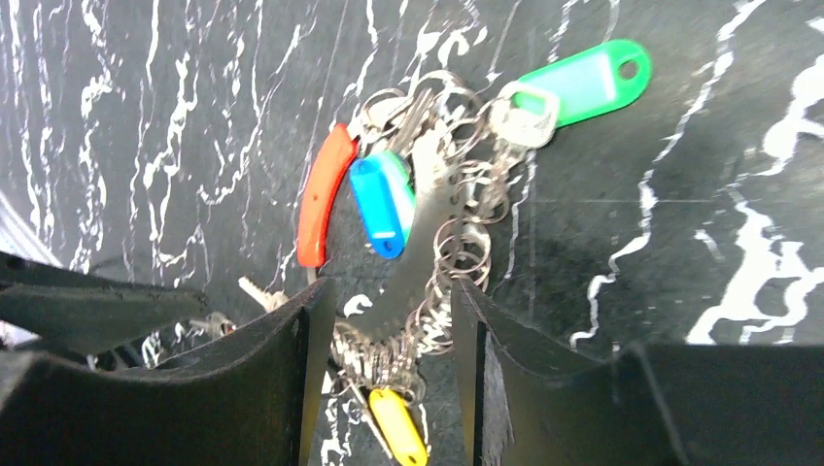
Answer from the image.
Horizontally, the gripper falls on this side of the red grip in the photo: right
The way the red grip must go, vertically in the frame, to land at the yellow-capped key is down.
